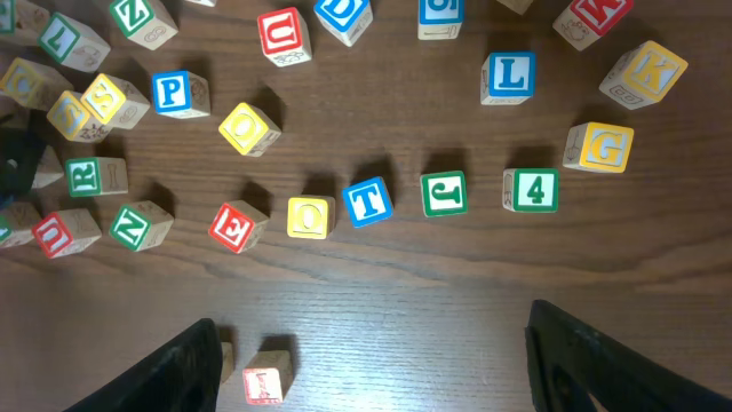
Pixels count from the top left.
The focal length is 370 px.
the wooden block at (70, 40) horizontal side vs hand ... left
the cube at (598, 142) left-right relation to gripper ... right
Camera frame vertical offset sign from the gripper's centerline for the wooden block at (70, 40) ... up
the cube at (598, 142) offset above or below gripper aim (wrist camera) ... 6 millimeters up
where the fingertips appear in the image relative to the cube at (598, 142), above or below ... below
